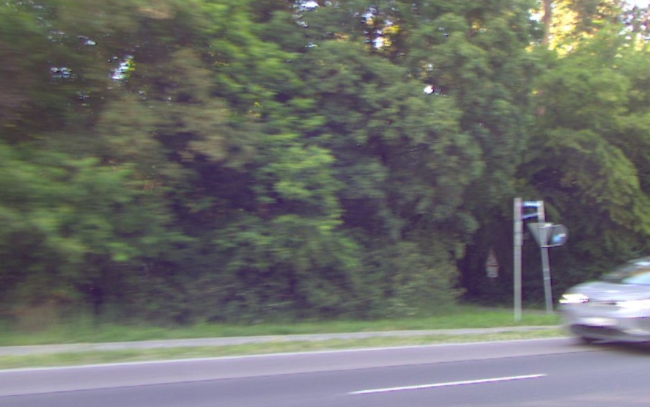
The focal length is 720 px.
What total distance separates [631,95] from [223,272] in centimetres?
1945

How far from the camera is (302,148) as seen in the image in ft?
56.4

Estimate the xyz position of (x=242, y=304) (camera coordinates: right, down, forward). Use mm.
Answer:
(-1991, 2312, 17003)

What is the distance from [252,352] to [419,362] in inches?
94.6

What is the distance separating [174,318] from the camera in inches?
632

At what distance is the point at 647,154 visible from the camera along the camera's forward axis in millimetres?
28372

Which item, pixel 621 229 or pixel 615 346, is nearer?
pixel 615 346

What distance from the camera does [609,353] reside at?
36.7 ft

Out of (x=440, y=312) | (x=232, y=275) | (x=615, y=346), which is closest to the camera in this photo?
(x=615, y=346)

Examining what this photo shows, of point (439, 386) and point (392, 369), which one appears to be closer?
point (439, 386)

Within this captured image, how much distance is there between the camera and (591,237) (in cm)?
3169

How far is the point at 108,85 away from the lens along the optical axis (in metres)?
15.7

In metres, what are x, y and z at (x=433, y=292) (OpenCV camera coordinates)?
(3.27, 2.62, 22.04)

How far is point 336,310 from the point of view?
60.4 feet

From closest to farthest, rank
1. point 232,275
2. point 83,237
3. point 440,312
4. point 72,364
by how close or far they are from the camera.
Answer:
point 72,364 < point 83,237 < point 232,275 < point 440,312

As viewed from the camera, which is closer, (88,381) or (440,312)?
(88,381)

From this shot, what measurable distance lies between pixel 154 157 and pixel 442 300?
1022cm

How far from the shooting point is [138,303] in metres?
15.9

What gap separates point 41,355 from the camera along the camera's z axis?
952cm

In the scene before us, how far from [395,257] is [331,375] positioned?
1123 cm

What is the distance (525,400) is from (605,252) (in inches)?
1018

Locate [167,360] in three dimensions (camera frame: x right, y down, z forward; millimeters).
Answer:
(-2074, 1975, 9246)

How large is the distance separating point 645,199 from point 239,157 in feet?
66.8
